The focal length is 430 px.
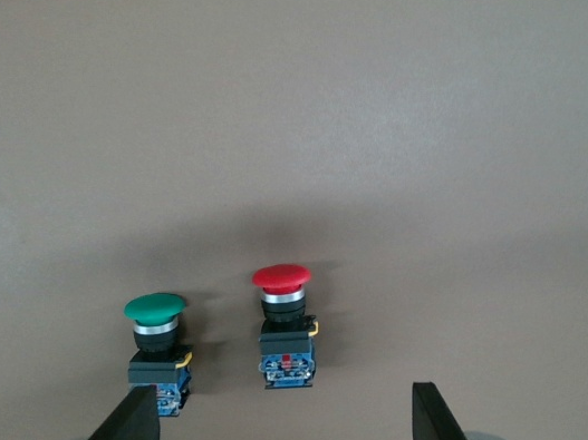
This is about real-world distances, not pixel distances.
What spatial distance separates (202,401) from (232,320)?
6.7 cm

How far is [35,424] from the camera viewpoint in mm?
326

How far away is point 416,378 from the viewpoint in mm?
308

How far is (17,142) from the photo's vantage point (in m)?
0.307

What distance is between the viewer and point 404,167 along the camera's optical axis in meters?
0.295

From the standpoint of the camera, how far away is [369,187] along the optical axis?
0.297 meters

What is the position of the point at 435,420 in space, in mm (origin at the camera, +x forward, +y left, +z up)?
(118, -40, -57)

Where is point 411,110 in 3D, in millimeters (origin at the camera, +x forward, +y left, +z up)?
(291, -79, 74)

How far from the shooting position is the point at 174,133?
11.86 inches

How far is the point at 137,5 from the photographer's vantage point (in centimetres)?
29.4

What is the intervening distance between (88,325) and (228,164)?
157mm

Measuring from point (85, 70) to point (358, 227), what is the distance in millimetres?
215

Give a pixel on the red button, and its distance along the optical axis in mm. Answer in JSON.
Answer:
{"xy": [286, 322], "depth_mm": 293}

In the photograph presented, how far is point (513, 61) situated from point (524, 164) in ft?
0.226

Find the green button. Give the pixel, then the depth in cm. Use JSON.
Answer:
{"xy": [156, 339], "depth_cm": 29.0}

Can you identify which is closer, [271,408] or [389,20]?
[389,20]

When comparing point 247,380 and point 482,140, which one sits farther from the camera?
point 247,380

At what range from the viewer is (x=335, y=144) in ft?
0.971
